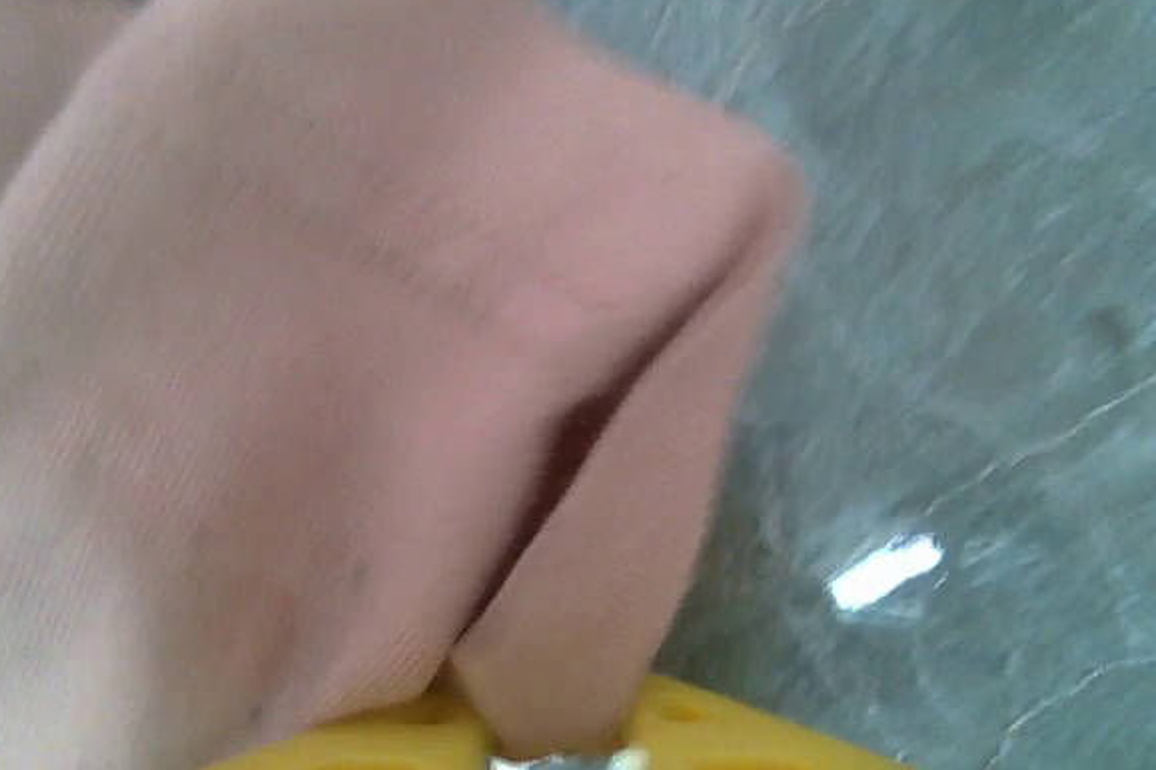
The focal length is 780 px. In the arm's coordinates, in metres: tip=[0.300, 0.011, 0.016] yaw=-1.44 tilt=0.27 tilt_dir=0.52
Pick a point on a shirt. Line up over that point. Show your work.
Shirt: at (308, 340)
Spot straight below the gripper: (560, 707)
Gap right in the image ≈ -0.026 m
Gap up in the image ≈ 0.045 m
Image right, in the arm's axes = (cos(yaw), sin(yaw)) = (cos(-1.44), sin(-1.44)) = (0.130, -0.991)
Image up, in the arm's axes = (-sin(yaw), cos(yaw)) = (0.991, 0.130)
Move = gap right × image right + gap up × image up = -0.026 × (0.130, -0.991) + 0.045 × (0.991, 0.130) = (0.041, 0.032) m
New position = tip + move = (0.300, 0.011) + (0.041, 0.032) = (0.341, 0.043) m
Length of the move = √(0.041² + 0.032²) = 0.052 m
Lined up before moving (within 0.02 m)? 0.052 ≥ 0.02, so no
